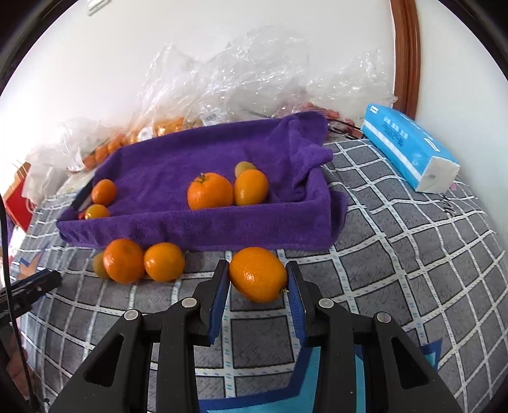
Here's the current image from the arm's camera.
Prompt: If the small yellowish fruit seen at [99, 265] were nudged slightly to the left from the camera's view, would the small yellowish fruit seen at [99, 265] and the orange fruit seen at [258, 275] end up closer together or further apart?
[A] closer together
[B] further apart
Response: [B] further apart

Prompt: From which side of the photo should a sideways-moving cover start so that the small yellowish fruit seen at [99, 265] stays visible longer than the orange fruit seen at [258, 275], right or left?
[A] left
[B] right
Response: [B] right

